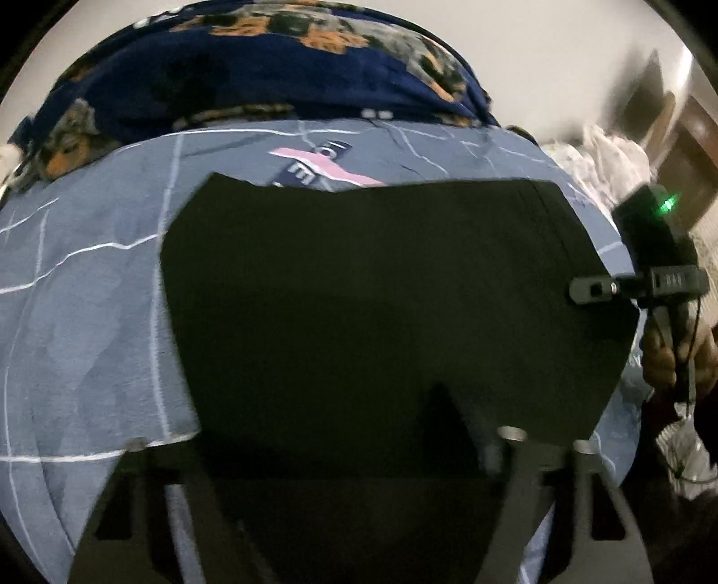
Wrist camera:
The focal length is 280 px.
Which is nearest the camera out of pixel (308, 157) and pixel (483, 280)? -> Pixel (483, 280) is the nearer one.
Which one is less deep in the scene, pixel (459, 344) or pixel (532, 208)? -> Pixel (459, 344).
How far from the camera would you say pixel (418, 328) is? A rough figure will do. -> I'd estimate 13 cm.
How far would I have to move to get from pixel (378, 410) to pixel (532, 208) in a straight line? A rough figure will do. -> About 20 cm, straight-line.
